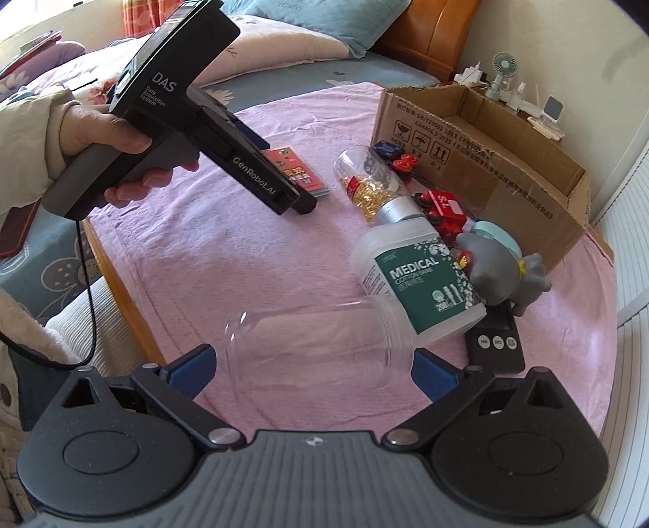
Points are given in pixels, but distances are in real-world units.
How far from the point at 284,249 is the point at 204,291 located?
6.9cm

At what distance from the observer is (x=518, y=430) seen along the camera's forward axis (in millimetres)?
50

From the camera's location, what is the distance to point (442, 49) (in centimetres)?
82.7

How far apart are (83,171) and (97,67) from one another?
2.309ft

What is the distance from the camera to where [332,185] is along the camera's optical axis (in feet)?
0.932

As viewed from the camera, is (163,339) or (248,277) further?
(248,277)

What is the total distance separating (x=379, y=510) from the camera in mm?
37

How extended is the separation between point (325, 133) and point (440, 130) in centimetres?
14.8

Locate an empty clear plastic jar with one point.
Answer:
[308,351]

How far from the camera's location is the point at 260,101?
0.570 m

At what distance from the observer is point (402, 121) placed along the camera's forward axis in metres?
0.278

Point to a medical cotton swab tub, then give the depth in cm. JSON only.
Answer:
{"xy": [422, 280], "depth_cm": 17.5}

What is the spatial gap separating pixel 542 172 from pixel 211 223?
0.489 metres

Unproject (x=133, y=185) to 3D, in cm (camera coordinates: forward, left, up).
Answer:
(18.1, 12.9, 6.7)

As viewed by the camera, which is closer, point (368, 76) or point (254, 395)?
point (254, 395)

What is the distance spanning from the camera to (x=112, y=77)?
1.395 feet

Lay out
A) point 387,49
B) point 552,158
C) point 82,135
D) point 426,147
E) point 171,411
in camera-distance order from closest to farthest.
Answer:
point 171,411 < point 82,135 < point 426,147 < point 552,158 < point 387,49

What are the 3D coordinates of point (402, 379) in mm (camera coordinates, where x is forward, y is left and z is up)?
(176, -55, -63)

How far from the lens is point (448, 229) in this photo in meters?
0.230
